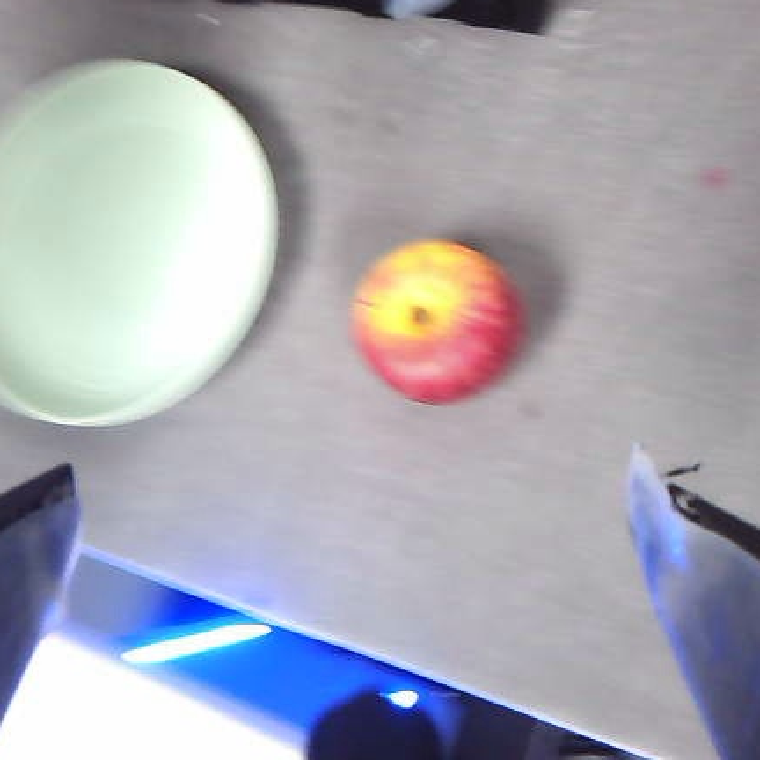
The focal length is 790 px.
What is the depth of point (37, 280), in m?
0.459
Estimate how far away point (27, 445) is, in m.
0.450
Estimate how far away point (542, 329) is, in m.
0.376
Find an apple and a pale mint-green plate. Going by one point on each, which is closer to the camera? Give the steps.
Apple: pixel (437, 306), depth ~ 32.8 cm
Pale mint-green plate: pixel (111, 233), depth ~ 45.4 cm
Compare the depths: 32.8 < 45.4
Answer: apple
